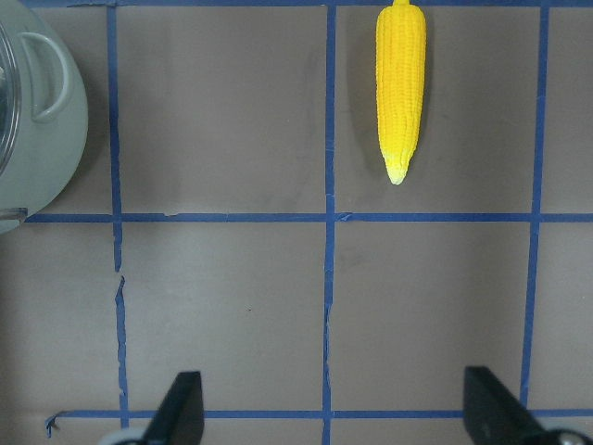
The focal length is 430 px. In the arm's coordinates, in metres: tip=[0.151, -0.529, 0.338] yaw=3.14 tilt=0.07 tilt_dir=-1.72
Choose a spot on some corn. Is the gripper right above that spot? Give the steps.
Corn: at (400, 22)
Going straight down, the gripper lands at: (309, 263)
Offset right in the picture: about 0.097 m
Offset up in the picture: about 0.247 m
Picture right, in the arm's axes = (cos(yaw), sin(yaw)) = (cos(3.14), sin(3.14)) = (-1.000, 0.002)
Picture up, in the arm's axes = (-sin(yaw), cos(yaw)) = (-0.002, -1.000)
Move = offset right * picture right + offset up * picture up = 0.097 * (-1.000, 0.002) + 0.247 * (-0.002, -1.000) = (-0.097, -0.247) m
New position = tip + move = (0.151, -0.529) + (-0.097, -0.247) = (0.054, -0.776) m
Length of the move = sqrt((-0.097)^2 + (-0.247)^2) = 0.265 m
Lined up (within 0.02 m)? 0.265 >= 0.02, so no
